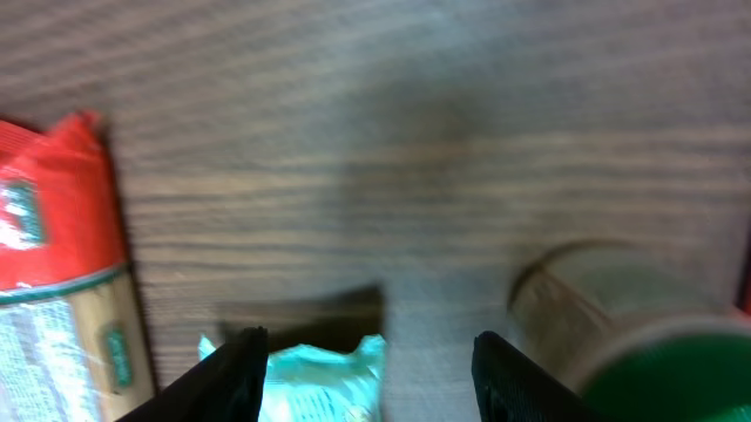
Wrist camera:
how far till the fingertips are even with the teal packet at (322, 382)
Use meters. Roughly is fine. 0.04
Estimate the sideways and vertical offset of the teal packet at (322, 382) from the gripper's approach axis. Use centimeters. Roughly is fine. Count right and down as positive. -2, 5
